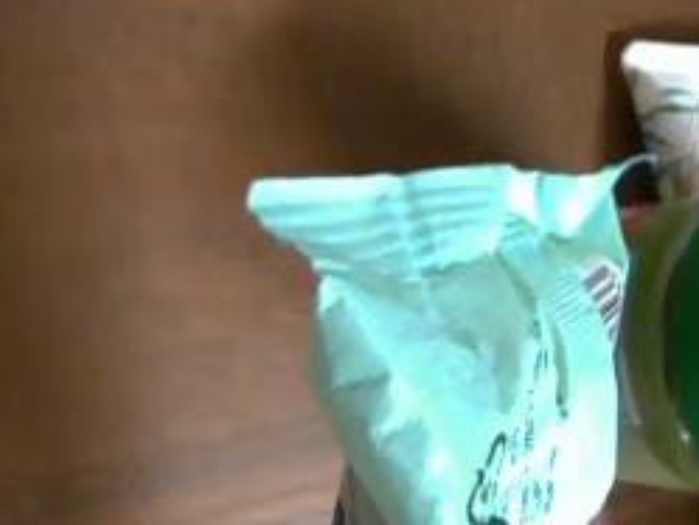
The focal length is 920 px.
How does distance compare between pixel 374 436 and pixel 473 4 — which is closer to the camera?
pixel 374 436

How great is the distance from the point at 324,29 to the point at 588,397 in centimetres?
13.1

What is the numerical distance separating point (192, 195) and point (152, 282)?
0.020 meters

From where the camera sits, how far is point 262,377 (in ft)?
0.660

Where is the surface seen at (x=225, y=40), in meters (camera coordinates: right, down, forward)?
(-0.026, -0.049, 0.204)

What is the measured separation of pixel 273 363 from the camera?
203 mm

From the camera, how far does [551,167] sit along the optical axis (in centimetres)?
25.1

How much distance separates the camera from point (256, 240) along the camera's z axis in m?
0.204

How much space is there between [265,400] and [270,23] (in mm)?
84

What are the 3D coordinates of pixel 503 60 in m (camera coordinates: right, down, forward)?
(0.043, -0.055, 0.246)

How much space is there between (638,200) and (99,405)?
0.165 metres

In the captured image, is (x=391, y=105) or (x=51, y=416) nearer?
(x=51, y=416)

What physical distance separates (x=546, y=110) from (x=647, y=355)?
0.099 meters

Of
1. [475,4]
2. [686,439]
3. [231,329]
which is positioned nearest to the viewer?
[686,439]

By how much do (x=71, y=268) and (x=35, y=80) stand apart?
37 millimetres

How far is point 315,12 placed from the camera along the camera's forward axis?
217 millimetres

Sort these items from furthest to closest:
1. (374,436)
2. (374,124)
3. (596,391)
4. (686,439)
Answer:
(374,124) > (686,439) > (596,391) > (374,436)

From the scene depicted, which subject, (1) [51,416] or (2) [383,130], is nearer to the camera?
(1) [51,416]

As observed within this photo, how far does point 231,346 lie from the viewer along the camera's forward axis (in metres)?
0.198

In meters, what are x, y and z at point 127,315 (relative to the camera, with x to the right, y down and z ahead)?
(-0.043, 0.010, 0.188)

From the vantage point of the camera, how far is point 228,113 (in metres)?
0.203

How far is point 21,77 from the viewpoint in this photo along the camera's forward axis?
18.2 cm

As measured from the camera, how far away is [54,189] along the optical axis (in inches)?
7.20
